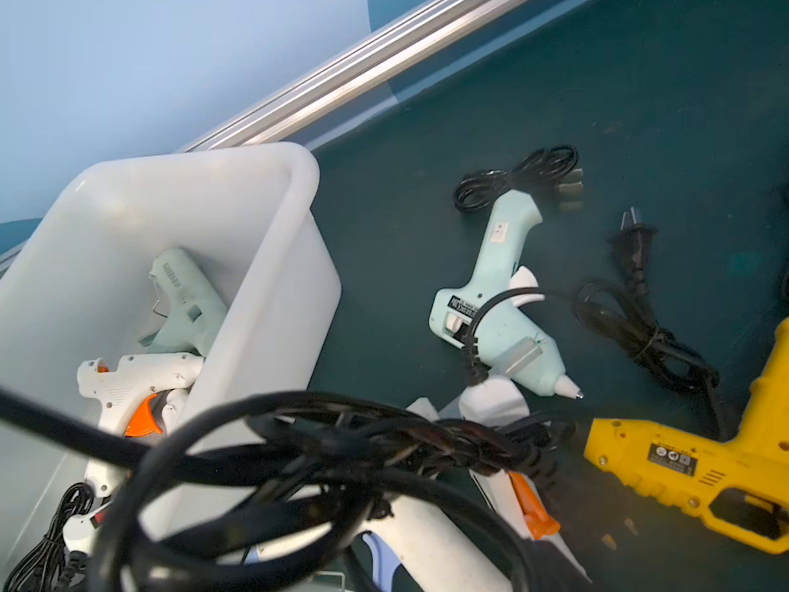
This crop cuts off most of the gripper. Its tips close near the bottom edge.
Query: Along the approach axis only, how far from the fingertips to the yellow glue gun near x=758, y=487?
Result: 3.6 in
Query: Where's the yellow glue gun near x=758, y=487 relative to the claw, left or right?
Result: right
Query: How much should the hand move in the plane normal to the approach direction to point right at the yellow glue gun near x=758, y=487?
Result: right: 7.4 in; down: 2.6 in
